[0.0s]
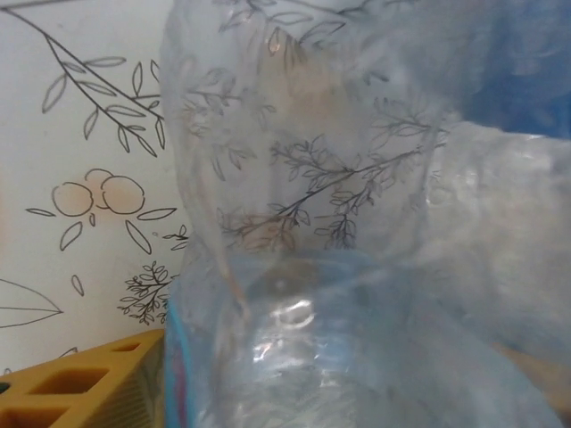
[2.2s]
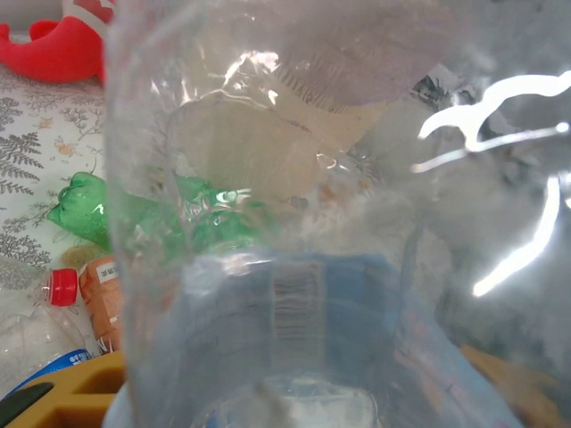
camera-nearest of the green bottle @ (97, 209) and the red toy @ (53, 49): green bottle
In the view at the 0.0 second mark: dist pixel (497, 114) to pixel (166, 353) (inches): 4.0
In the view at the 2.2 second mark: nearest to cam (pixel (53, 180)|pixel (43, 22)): pixel (53, 180)
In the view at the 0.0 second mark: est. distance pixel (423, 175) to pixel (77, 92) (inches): 3.3
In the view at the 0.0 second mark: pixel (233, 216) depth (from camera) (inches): 3.4
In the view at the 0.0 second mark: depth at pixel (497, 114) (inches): 3.5
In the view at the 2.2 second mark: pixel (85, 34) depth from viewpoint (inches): 17.2
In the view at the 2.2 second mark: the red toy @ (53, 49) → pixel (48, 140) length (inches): 4.7
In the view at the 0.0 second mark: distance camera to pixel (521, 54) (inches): 3.2
